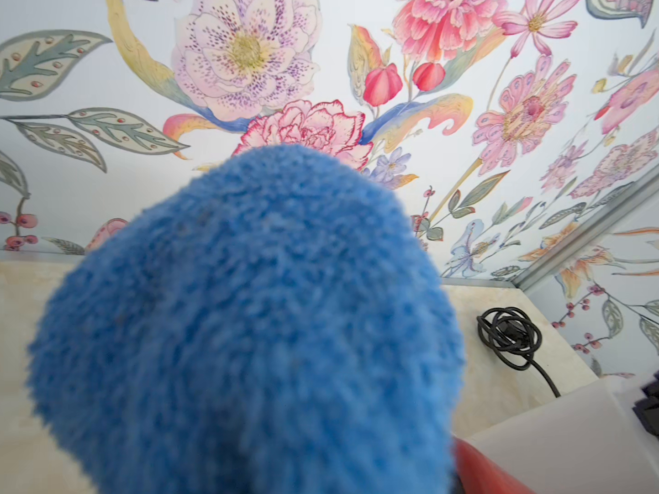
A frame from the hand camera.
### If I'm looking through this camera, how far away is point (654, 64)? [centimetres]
approximately 46.2 cm

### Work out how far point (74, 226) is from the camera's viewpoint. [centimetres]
approximately 27.8 cm

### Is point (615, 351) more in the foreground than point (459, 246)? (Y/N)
N

